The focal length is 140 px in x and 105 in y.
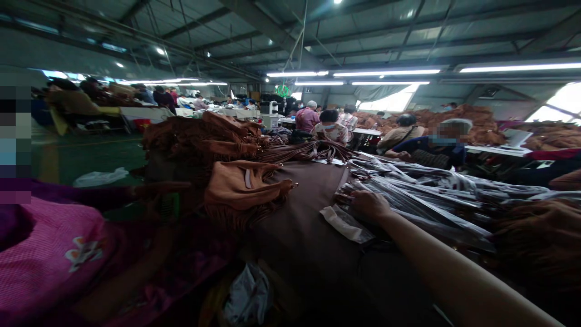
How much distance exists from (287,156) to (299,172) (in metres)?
0.20

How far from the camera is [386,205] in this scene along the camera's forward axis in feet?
1.25

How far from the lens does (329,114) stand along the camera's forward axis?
58.17 inches

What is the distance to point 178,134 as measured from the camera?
872mm

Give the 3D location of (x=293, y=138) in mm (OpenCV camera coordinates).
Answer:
(18, -265, 1202)

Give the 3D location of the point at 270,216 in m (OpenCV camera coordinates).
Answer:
(-0.064, 0.212, 0.421)

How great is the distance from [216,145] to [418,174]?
1126mm

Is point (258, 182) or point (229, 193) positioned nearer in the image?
point (229, 193)

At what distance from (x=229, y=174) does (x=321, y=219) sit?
36.6 centimetres

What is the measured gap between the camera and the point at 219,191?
1.354 ft

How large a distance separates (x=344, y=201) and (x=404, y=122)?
2096mm

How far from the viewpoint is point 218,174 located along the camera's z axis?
0.48m

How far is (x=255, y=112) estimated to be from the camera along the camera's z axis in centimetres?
581.4

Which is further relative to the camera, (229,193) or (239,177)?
(239,177)

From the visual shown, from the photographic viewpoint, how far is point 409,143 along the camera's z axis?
127.1cm

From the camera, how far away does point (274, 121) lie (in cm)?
304.2

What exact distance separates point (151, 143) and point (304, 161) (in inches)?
40.75

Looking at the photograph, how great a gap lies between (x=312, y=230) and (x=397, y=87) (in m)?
10.03

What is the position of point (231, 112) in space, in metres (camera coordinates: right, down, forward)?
(-2.113, -2.313, 5.008)

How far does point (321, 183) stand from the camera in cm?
63.6
